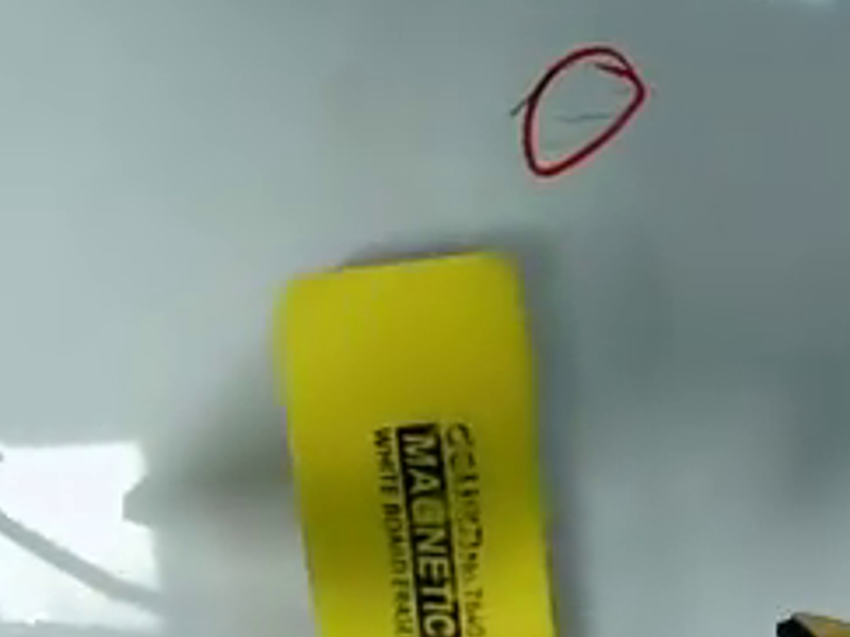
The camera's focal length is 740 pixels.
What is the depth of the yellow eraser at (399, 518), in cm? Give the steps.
True size ≈ 4.7 cm
Opposite edges: (302, 530), (538, 502)
Apparent size = √((538 - 302)² + (530 - 502)²) = 238 px
Depth = focal length × true size / apparent size = 740 × 4.7 / 238 = 14.6 cm
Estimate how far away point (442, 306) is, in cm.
14.1
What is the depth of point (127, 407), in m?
0.168
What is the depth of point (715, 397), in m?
0.165
